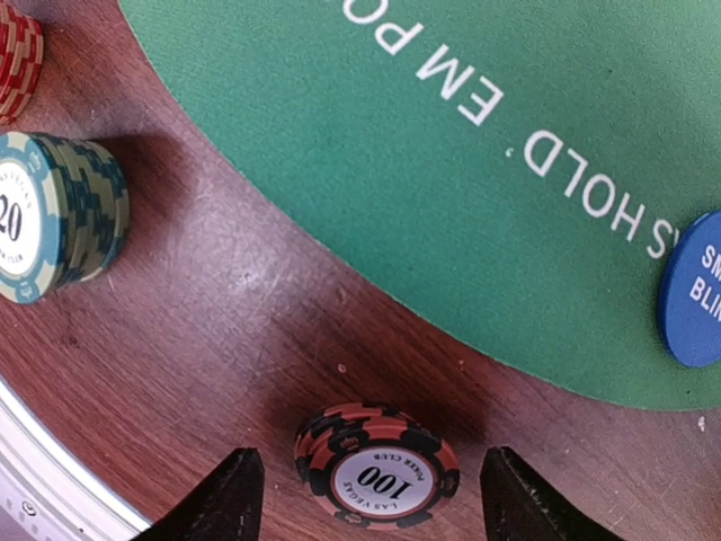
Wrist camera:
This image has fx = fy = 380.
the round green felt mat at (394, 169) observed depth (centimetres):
8.3
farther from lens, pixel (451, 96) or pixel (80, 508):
pixel (80, 508)
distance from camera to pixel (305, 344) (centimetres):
9.5
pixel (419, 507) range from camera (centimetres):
9.0
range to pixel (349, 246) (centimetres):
8.7
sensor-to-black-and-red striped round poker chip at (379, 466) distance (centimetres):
8.8
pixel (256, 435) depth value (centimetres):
10.3
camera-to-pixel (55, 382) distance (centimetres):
10.6
